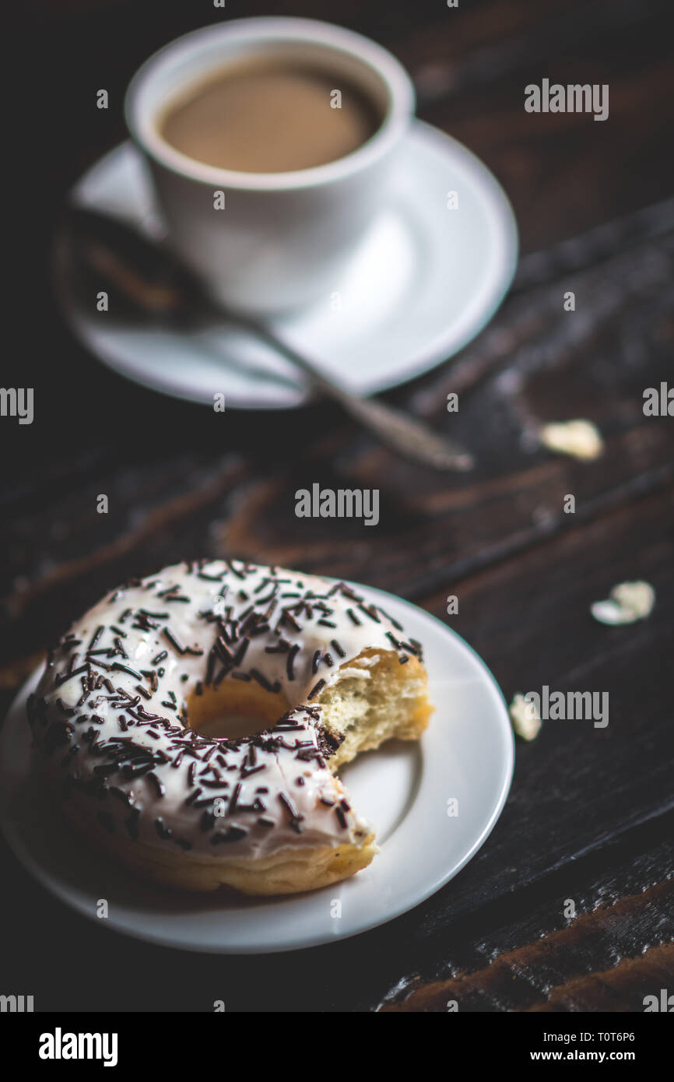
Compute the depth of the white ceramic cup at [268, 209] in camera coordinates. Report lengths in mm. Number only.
440

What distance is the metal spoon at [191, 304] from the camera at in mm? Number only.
479

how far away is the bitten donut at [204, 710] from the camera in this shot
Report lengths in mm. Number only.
383

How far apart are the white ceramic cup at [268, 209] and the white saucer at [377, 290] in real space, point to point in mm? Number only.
53

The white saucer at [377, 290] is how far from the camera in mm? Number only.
481

